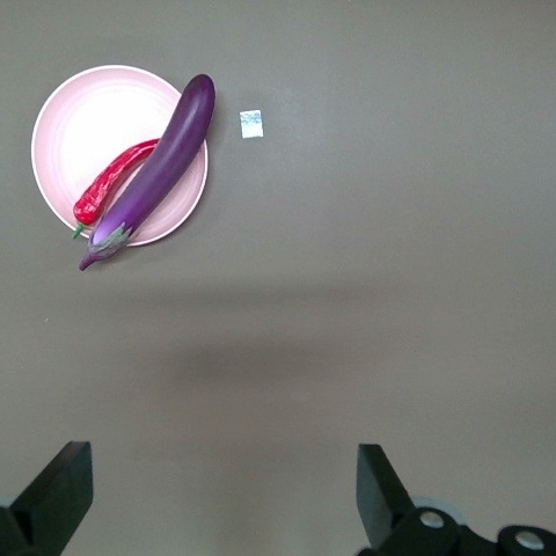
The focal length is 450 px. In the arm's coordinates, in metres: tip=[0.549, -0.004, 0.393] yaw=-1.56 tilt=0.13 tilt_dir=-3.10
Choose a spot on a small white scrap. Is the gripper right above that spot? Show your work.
Small white scrap: at (253, 123)
Going straight down, the gripper lands at: (245, 263)
Error right in the image: about 0.014 m
Error up in the image: about 0.165 m
Image right, in the arm's axes = (cos(yaw), sin(yaw)) = (cos(-1.56), sin(-1.56)) = (0.011, -1.000)
Image up, in the arm's axes = (-sin(yaw), cos(yaw)) = (1.000, 0.011)
Move = error right * image right + error up * image up = 0.014 * (0.011, -1.000) + 0.165 * (1.000, 0.011) = (0.165, -0.012) m
Goal = tip + move = (0.549, -0.004) + (0.165, -0.012) = (0.714, -0.016) m
Length of the move = sqrt(0.165^2 + (-0.012)^2) = 0.165 m
Lined up (within 0.02 m)? 0.165 >= 0.02, so no
